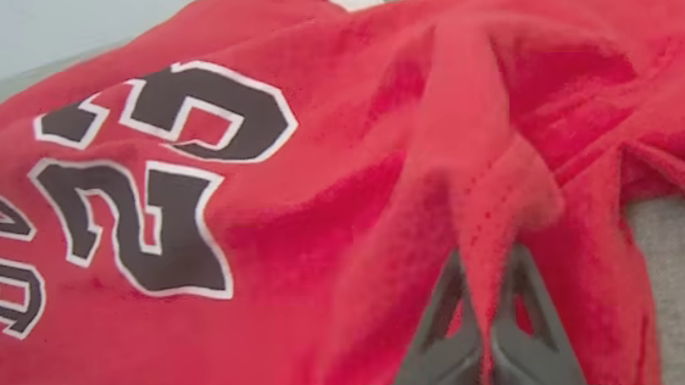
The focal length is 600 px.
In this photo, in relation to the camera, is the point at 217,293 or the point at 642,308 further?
the point at 217,293

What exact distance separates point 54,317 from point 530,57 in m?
0.182

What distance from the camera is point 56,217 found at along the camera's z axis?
0.802 ft

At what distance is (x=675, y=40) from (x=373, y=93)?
0.315ft

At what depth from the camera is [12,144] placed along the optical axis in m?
0.238

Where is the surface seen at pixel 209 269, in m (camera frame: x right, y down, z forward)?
(-0.040, 0.024, 0.201)

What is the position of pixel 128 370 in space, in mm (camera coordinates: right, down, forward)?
(-62, 54, 197)

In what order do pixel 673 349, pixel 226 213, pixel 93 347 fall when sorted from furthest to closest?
1. pixel 93 347
2. pixel 226 213
3. pixel 673 349

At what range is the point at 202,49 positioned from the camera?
10.30 inches

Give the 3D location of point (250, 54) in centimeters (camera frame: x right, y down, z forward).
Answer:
(-3.0, -4.8, 23.0)

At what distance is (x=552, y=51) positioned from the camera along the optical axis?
0.166 m

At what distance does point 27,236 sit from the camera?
0.254 meters

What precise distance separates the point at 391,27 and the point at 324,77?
0.032m

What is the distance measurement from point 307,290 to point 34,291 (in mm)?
115

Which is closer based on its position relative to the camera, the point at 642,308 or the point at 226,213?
the point at 642,308

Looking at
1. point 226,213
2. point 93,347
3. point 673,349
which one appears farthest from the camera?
point 93,347

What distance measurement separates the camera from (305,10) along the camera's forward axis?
0.843ft

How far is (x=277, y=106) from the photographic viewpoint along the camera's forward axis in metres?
0.215

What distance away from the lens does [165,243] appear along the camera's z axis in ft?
0.673

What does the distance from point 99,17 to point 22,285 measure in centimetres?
58.0

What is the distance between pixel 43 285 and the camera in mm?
243
